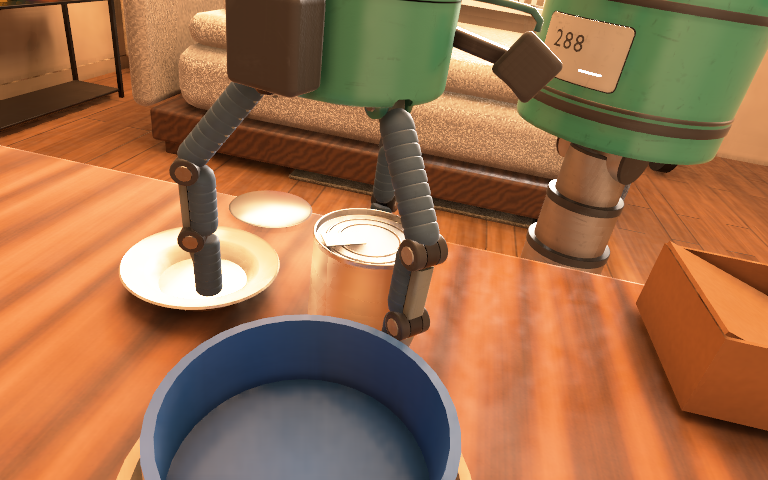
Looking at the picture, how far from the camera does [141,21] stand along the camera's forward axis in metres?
2.182

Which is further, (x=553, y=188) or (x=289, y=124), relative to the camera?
(x=289, y=124)

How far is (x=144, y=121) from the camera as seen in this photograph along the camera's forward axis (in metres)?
2.838

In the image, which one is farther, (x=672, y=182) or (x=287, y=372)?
(x=672, y=182)

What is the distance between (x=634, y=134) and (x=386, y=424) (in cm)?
68.1

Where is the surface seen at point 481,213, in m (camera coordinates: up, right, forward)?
(0.123, 0.452, 2.354)

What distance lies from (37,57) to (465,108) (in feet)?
8.344

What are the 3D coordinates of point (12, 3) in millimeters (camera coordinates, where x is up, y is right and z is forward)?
(1076, -1691, 2311)

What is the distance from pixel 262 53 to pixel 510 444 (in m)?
0.246

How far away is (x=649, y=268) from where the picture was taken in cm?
218.0

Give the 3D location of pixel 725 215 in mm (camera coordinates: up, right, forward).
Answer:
(138, 1925, 2862)

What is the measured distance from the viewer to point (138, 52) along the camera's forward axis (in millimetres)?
2235

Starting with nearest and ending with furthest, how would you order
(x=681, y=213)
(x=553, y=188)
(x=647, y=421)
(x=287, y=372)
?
(x=287, y=372) < (x=647, y=421) < (x=553, y=188) < (x=681, y=213)

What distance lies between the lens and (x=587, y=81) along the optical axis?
75.0 cm

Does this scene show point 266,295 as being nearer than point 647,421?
No

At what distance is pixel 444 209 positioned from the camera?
2.356 m

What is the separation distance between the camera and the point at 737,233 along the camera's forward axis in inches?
104.66

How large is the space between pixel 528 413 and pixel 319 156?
2125 millimetres

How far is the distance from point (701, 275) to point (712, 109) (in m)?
0.495

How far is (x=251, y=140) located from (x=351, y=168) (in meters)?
0.488

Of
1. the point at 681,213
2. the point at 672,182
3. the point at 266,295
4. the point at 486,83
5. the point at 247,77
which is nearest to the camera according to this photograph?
the point at 247,77

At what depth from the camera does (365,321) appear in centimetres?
29.1

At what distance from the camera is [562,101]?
78.7 cm
